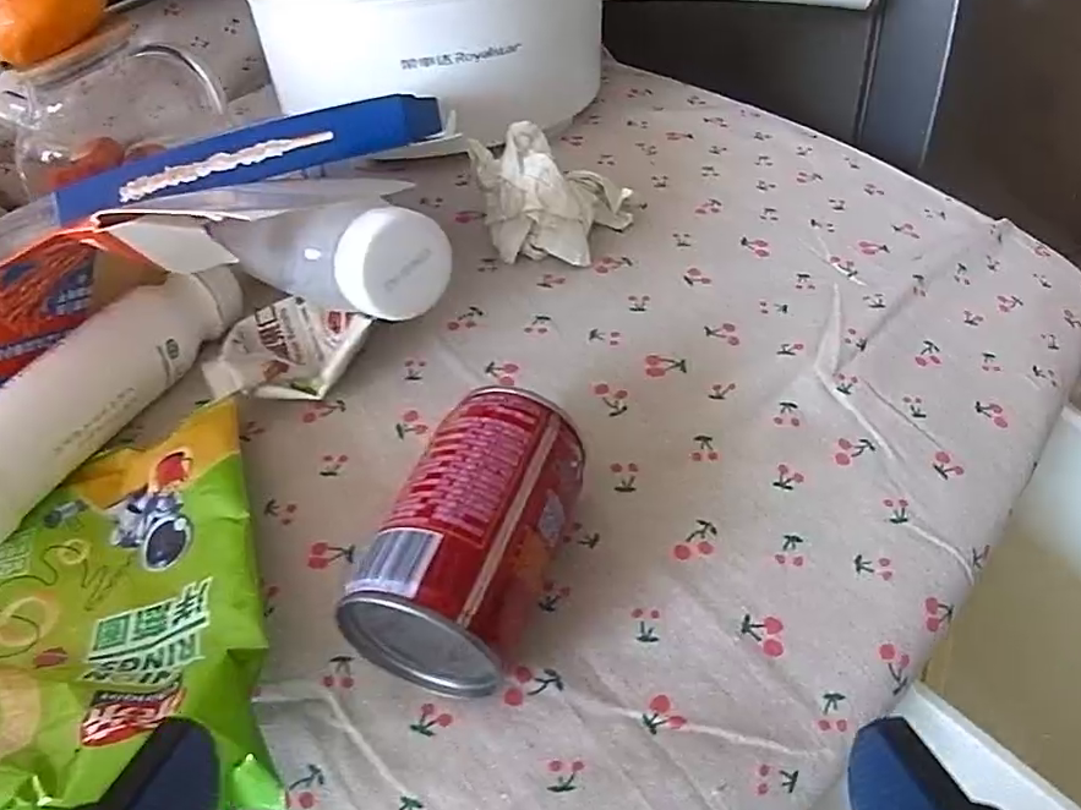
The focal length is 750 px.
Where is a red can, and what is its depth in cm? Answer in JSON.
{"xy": [437, 602], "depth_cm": 18.9}
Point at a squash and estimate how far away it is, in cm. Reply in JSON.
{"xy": [49, 0], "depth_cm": 29.4}
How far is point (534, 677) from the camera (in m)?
0.228
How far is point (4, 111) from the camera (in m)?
0.381
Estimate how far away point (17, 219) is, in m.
0.334
